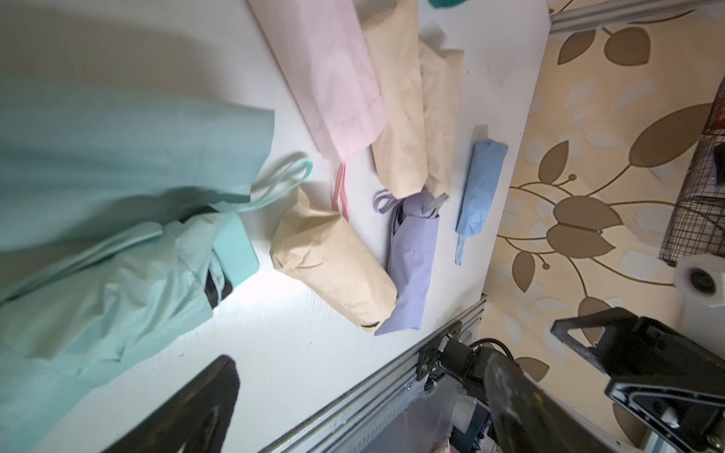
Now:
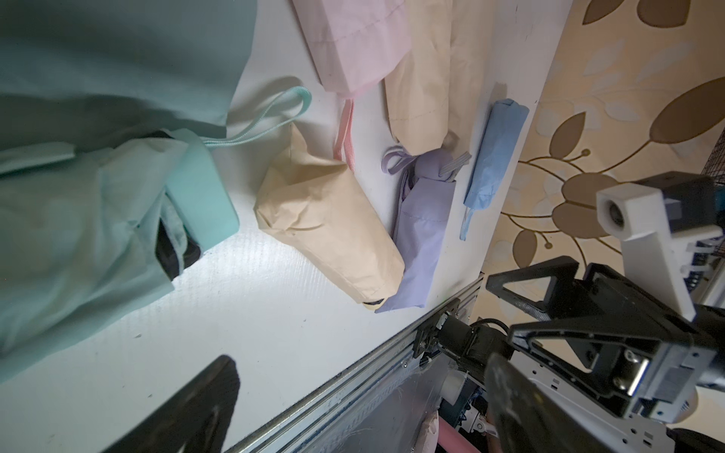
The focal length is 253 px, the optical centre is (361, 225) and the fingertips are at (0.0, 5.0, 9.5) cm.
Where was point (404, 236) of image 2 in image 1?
[396, 265]
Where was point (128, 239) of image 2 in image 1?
[191, 283]
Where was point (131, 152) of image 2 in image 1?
[194, 225]
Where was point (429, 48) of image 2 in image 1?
[403, 120]
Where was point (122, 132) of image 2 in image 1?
[183, 207]
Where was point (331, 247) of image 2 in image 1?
[329, 279]
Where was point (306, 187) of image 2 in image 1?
[309, 235]
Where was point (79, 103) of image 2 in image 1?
[162, 194]
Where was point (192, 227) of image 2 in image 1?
[228, 271]
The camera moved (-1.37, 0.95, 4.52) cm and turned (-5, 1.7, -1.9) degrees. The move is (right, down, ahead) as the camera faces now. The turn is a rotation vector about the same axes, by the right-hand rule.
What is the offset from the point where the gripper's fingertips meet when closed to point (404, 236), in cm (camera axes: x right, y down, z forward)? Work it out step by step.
In image 1: (396, 265)
Lens distortion: small
Corrected for the turn = (396, 265) rotated by (5, -1.7, 1.9) degrees = (387, 244)
Shift in x = 387 - 404 = -17 px
Pixels from centre = 387 - 361 = 26 px
Depth = (focal length * move right - pixels from centre * move ahead) / shift = (253 * (-1.37) - 26 * 4.52) / (-17) = (-346.61 - 117.52) / (-17) = -464.13 / (-17) = 27.3 cm
Right of the camera = (x - centre x) * depth / focal length = (404 - 361) * 27.3 / 253 = 4.6 cm
Down from the camera = (y - centre y) * depth / focal length = (236 - 225) * 27.3 / 253 = 1.2 cm
From the fingertips = (right, down, depth) - fingertips = (4.6, 1.2, 27.3) - (0.0, 5.0, 9.5) = (4.6, -3.8, 17.8) cm
If I closed now, would that point be between the fingertips? no
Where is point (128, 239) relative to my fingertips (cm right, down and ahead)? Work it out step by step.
In image 1: (191, 283)
Lens distortion: small
Corrected for the turn = (191, 283) rotated by (5, -1.7, 1.9) degrees = (181, 255)
Shift in x = 181 - 128 = 53 px
Pixels from centre = 181 - 361 = -180 px
Depth = (focal length * move right - pixels from centre * move ahead) / shift = (253 * (-1.37) - (-180) * 4.52) / 53 = (-346.61 - (-813.6)) / 53 = 466.99 / 53 = 8.8 cm
Right of the camera = (x - centre x) * depth / focal length = (128 - 361) * 8.8 / 253 = -8.1 cm
Down from the camera = (y - centre y) * depth / focal length = (239 - 225) * 8.8 / 253 = 0.5 cm
From the fingertips = (right, down, depth) - fingertips = (-8.1, 0.5, 8.8) - (0.0, 5.0, 9.5) = (-8.1, -4.5, -0.7) cm
If I closed now, would that point be between the fingertips? no
